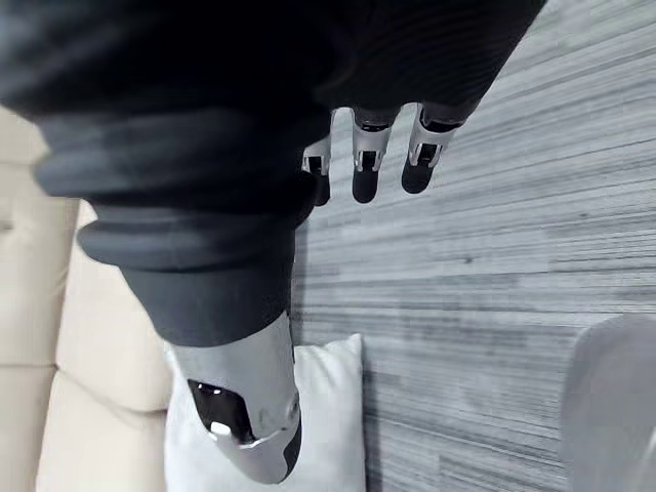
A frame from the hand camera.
**Question:** Where in the image can you see a white cushion? Format: JSON
**Answer:** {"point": [334, 419]}

